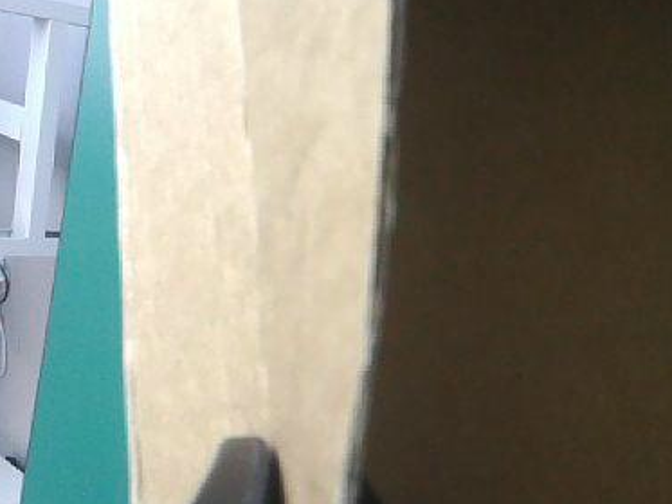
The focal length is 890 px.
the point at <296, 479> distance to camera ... 94 mm.
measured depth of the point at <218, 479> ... 100 mm.
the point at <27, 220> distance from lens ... 1401 mm.
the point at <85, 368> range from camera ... 484 mm.
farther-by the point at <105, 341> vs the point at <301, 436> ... 377 mm.
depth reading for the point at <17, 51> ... 1662 mm.
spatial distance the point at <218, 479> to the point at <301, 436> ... 14 mm.
